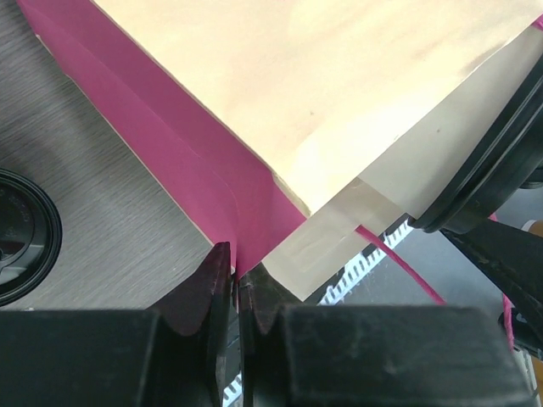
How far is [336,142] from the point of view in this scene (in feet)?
0.285

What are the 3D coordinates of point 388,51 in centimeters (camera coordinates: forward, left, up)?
(9.5, -2.9, 3.8)

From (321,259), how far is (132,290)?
0.719 ft

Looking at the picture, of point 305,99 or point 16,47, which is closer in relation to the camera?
point 305,99

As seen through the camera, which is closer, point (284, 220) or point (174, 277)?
point (284, 220)

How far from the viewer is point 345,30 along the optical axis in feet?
0.321

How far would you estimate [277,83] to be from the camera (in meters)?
0.092

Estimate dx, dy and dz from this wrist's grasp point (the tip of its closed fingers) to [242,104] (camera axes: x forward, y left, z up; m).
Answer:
(-0.059, -0.009, 0.043)

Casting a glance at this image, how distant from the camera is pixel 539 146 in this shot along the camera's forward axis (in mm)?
111

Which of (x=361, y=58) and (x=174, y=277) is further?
(x=174, y=277)

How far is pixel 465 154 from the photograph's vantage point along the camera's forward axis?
0.119m

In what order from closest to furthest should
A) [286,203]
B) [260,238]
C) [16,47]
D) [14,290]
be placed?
[286,203] < [260,238] < [14,290] < [16,47]

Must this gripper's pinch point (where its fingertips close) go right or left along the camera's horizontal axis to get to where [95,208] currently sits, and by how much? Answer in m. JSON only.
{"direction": "left", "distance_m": 0.136}

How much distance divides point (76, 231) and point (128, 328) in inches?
12.15

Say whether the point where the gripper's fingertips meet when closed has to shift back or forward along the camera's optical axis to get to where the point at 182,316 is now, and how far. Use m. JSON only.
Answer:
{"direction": "back", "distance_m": 0.074}

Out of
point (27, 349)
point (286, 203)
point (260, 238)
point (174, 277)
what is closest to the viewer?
point (27, 349)

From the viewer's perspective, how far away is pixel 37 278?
0.238m

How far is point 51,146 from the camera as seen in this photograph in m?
0.277

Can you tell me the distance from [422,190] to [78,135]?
0.872 ft

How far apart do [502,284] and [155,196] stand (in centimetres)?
26.8

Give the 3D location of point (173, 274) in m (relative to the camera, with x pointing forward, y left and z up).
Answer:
(0.354, 0.097, -0.070)

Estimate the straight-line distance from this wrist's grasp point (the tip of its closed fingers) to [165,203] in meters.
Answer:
0.206

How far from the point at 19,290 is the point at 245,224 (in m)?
0.211

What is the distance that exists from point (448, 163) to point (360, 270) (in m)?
0.386

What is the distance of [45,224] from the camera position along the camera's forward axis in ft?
0.813

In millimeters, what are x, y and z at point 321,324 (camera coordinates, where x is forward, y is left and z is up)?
(33, -4, -11)

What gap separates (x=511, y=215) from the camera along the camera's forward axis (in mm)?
659
